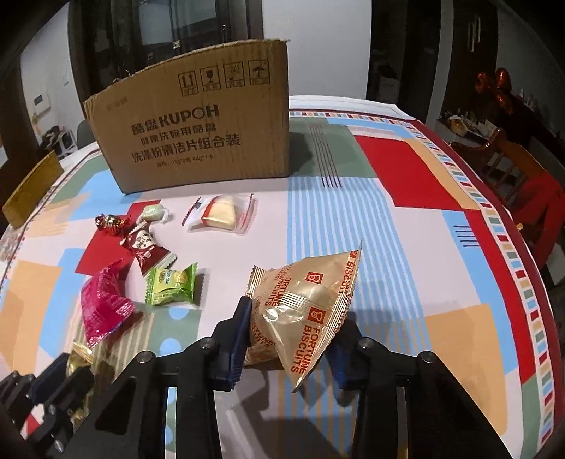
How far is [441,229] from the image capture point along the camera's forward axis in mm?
177

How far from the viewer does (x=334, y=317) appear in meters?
0.08

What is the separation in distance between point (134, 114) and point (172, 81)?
2.24 inches

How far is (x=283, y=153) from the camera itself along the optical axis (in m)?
0.21

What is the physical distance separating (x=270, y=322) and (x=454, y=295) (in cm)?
14.9

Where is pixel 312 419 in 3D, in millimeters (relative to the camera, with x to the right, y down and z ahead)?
(15, 100, 93)

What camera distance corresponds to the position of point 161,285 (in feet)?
0.46

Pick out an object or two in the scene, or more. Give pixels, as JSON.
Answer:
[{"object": "red seat", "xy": [537, 197]}]

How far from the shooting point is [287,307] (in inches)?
3.49

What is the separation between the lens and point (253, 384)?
4.23 inches

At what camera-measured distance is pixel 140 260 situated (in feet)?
0.48

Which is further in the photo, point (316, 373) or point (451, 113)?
point (451, 113)

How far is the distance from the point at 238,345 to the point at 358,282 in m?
0.10

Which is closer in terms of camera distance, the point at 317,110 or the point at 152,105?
the point at 152,105

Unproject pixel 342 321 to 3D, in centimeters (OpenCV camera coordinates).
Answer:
(2.3, 3.1, 8.2)

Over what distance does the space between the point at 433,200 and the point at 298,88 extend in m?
1.17

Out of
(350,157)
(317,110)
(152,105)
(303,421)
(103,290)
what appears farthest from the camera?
(317,110)

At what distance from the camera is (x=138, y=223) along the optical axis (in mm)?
190
